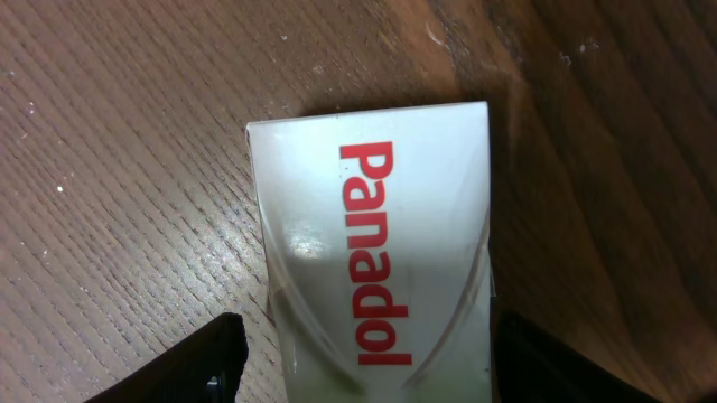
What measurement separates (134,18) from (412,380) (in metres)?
0.119

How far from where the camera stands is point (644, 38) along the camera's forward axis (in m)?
0.094

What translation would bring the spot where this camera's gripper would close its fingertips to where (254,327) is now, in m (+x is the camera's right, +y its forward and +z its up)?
(-0.032, 0.016, -0.005)

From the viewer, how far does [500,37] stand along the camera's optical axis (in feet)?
0.316

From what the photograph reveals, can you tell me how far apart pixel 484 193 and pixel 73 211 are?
118 mm

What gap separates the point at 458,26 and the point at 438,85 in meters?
0.016

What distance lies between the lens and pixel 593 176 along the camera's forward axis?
0.327 ft

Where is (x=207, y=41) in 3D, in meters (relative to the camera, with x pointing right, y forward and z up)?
(-0.043, 0.101, 0.045)

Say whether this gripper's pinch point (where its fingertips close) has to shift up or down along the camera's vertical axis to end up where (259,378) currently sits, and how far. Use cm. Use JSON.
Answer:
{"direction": "down", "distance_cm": 2.2}

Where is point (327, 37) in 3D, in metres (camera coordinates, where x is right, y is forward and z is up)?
(-0.009, 0.099, 0.045)

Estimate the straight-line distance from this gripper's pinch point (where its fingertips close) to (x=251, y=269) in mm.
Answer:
37

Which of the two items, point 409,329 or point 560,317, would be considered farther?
point 560,317

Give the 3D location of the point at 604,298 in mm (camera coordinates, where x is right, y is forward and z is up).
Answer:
(70, 104, -28)

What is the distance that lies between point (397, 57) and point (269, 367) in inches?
3.92

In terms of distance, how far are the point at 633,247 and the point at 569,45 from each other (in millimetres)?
59

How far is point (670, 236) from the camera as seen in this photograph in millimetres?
101

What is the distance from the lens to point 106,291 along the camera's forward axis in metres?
0.112

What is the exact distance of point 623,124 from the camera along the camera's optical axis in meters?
0.097

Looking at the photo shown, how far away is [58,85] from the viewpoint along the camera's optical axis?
0.104 meters

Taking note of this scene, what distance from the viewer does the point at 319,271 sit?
0.078m

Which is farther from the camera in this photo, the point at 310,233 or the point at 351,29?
the point at 351,29

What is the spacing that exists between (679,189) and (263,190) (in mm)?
110

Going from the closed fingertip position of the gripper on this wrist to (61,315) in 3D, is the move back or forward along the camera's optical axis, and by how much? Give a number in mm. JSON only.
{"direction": "forward", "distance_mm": 19}

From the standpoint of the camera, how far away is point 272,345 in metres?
0.112

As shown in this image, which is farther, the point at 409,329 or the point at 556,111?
the point at 556,111
